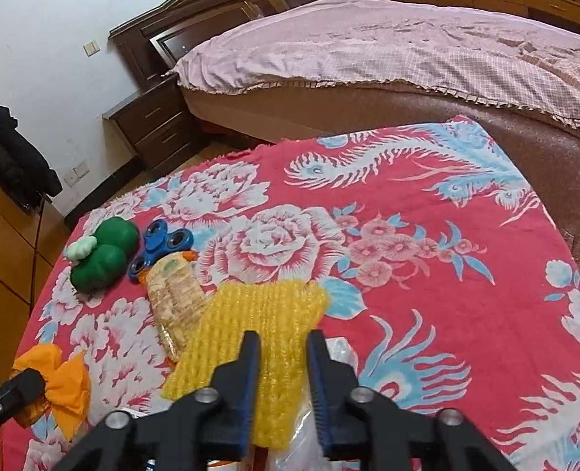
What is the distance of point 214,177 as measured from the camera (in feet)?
1.061

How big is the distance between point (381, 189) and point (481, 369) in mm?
157

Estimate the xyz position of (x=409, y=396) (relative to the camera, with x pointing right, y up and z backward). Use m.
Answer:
(0.061, -0.079, -0.125)

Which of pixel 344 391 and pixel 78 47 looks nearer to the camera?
pixel 344 391

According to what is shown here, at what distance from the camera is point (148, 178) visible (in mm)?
1698

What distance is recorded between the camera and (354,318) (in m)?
0.165

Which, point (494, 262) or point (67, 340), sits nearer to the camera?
point (494, 262)

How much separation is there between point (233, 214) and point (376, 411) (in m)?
0.222

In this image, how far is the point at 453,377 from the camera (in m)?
0.124

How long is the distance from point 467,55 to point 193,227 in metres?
0.704

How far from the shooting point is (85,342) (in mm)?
213

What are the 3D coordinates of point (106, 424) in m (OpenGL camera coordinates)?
(-0.049, -0.049, -0.056)

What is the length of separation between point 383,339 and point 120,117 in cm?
166.6

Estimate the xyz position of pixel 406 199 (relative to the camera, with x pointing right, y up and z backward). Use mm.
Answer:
(91, 29, -219)

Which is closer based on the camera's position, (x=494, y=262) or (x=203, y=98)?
(x=494, y=262)

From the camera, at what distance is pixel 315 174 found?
10.72 inches

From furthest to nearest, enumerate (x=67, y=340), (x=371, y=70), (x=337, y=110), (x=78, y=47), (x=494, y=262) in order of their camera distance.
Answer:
1. (x=78, y=47)
2. (x=337, y=110)
3. (x=371, y=70)
4. (x=67, y=340)
5. (x=494, y=262)

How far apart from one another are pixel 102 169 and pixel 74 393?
196.7 centimetres

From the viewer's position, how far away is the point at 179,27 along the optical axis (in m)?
1.481

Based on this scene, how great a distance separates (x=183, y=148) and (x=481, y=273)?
1744 mm

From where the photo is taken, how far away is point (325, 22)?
4.518 feet

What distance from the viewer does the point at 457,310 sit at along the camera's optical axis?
0.485 feet

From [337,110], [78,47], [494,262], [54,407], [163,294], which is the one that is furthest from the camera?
[78,47]
